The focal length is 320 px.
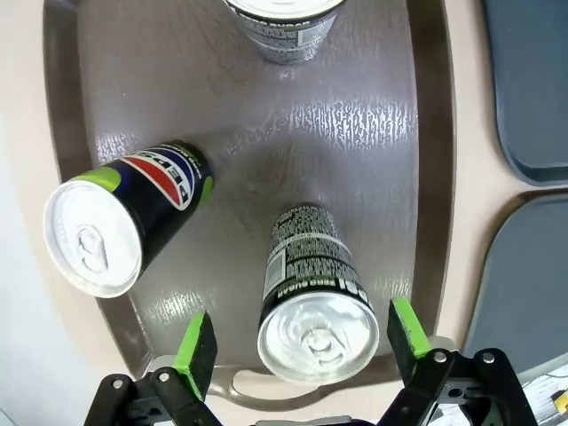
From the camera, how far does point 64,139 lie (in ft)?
0.63

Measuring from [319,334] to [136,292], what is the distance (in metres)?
0.21

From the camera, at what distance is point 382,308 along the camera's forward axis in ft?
0.88

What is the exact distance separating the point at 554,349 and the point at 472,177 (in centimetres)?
31.7

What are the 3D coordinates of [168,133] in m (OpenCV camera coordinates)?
(-0.086, -0.068, 0.210)

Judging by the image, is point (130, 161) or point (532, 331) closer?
point (130, 161)

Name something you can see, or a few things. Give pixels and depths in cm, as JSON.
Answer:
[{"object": "upright can", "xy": [311, 266], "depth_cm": 13.7}]

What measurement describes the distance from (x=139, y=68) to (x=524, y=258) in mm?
367

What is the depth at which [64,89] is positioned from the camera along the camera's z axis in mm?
182

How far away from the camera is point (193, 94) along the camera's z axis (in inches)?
7.86

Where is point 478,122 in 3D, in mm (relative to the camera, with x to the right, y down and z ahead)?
(146, -82, 208)

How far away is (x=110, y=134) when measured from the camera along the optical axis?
208 mm

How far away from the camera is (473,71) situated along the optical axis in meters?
0.19

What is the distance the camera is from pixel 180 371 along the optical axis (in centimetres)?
9.6

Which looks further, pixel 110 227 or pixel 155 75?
pixel 155 75

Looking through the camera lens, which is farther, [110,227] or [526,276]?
[526,276]

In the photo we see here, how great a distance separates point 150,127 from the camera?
20.7cm

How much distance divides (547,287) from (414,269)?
18.2cm
